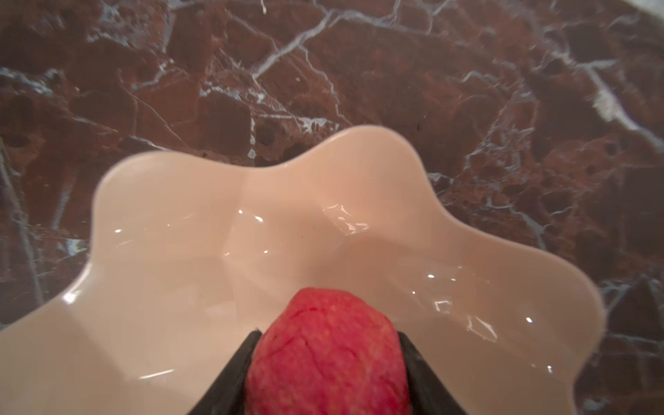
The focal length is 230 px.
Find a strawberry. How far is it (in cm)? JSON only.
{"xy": [329, 367], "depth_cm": 6.5}
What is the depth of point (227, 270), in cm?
12.5
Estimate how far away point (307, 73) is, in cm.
17.3
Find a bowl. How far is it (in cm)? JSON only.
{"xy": [180, 201], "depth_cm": 9.7}
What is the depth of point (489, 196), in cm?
16.7
